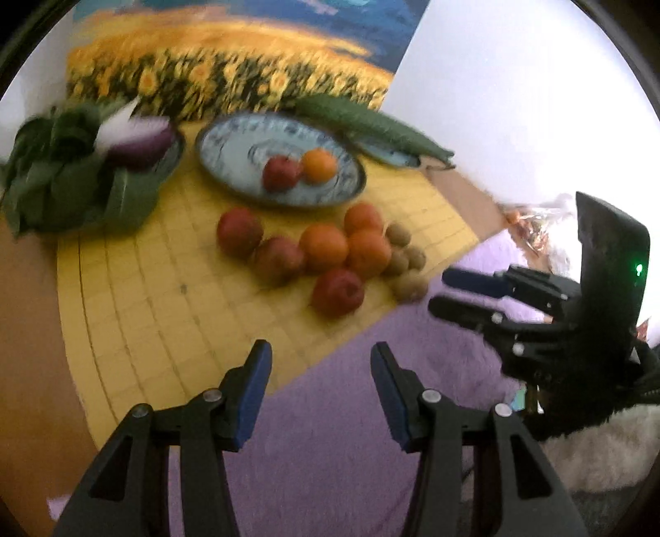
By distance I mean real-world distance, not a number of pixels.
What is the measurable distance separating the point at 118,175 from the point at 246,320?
13.2cm

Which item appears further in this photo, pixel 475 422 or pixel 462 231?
pixel 462 231

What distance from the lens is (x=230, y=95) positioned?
0.798 feet

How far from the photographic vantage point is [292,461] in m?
0.108

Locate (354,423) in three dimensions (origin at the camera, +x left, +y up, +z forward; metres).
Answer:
(-0.020, -0.083, 0.130)

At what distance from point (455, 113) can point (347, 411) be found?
553mm

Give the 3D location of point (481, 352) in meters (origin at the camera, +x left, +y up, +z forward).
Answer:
(-0.151, -0.067, 0.194)

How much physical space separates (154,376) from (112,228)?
0.101 m

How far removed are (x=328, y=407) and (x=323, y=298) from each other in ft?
0.212

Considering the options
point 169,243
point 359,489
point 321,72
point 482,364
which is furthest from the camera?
point 321,72

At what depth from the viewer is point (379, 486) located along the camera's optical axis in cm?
11.1

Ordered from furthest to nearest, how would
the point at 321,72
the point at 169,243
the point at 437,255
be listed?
the point at 321,72
the point at 437,255
the point at 169,243

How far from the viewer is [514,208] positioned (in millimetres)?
485

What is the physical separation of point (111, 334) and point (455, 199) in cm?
48.6

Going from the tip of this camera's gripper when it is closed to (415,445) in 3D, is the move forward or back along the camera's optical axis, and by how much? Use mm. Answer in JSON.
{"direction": "back", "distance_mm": 72}

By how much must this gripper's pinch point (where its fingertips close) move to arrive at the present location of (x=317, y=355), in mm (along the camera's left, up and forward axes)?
(1, -11, 21)

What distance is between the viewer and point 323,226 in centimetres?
17.0

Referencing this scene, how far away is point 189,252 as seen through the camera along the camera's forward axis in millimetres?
155

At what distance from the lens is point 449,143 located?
43.9cm

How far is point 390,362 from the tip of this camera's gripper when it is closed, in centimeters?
4.6

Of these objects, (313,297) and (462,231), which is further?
(462,231)

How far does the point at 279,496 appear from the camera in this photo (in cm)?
9.5

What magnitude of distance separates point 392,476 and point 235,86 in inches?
16.26

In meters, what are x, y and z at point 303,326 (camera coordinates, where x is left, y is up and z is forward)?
(0.010, -0.029, 0.158)

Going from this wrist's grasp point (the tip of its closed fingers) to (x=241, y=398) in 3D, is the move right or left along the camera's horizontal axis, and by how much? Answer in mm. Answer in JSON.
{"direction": "left", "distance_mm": 25}

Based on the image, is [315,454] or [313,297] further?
[313,297]

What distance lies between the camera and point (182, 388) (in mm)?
112
